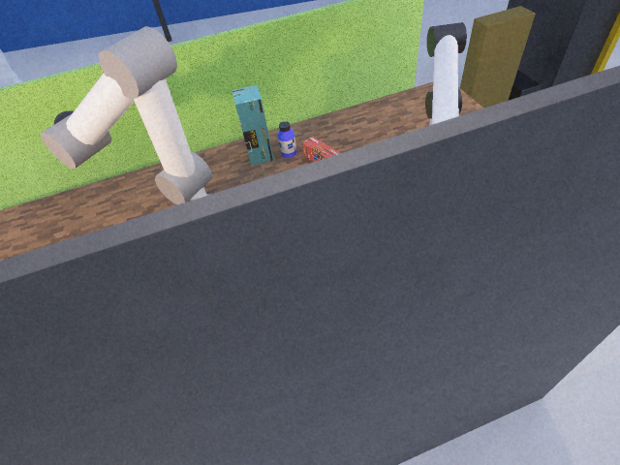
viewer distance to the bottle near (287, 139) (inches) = 43.3
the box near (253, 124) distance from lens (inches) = 41.0
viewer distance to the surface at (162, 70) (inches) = 27.6
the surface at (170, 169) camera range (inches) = 33.7
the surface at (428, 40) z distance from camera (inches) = 36.4
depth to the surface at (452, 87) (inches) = 31.2
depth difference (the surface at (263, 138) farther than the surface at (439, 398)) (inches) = 7.4
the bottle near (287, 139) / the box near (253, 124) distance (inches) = 4.2
